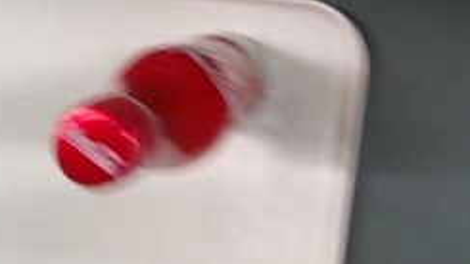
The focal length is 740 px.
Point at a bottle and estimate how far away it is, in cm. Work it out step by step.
Location: (183, 92)
Endpoints: (139, 56), (175, 163)
Span in pixels = √((175 - 139)² + (163 - 56)²) = 113 px
Physical span ≈ 4.7 cm
Depth = focal length × physical span / span in pixels = 740 × 4.7 / 113 = 30.8 cm
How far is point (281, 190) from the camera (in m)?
0.403
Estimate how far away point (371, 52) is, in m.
0.398
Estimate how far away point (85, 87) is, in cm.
40.2
